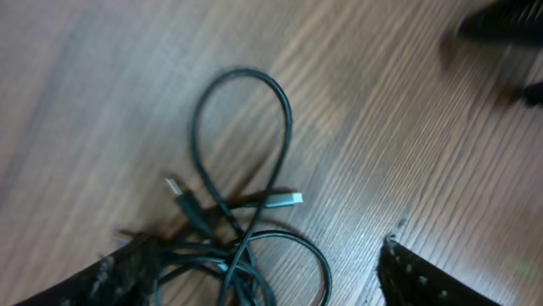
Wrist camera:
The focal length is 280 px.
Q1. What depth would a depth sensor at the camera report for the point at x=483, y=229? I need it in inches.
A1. 10.0

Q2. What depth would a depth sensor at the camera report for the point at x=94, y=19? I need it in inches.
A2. 7.0

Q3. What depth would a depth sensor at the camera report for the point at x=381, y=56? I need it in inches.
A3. 8.6

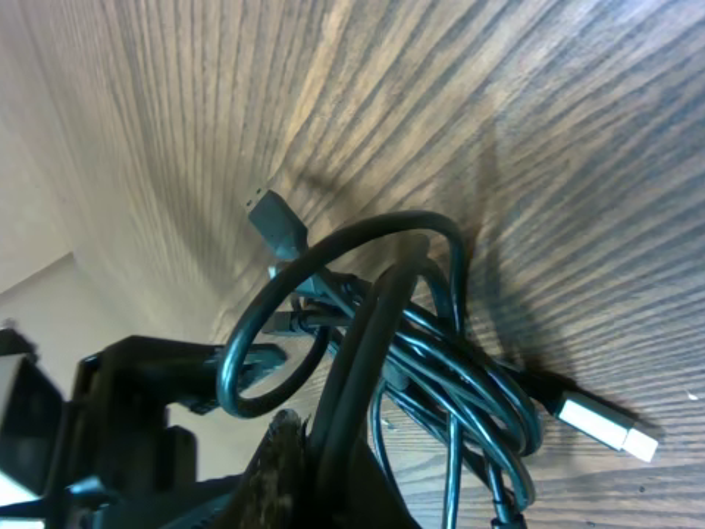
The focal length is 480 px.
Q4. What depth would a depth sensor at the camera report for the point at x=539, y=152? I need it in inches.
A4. 4.5

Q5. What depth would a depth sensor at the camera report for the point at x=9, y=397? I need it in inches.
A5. 6.2

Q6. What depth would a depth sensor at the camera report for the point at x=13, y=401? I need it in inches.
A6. 6.3

